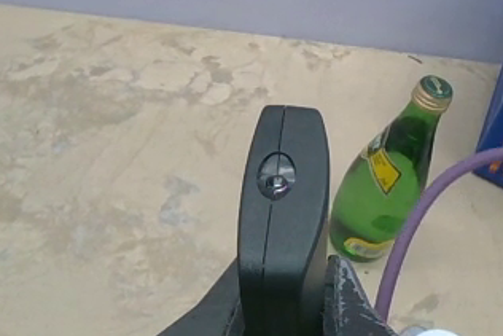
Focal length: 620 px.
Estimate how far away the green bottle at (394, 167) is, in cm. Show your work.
Actual span ≈ 5.5 cm
Endpoints: (363, 150), (423, 184)
Span in the image = √((423 − 363)² + (184 − 150)²) = 69 px
Distance = focal length × actual span / span in the image = 620 × 5.5 / 69 = 49.4 cm
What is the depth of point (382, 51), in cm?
79.8
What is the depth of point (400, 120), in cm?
46.7
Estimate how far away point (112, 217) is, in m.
0.514
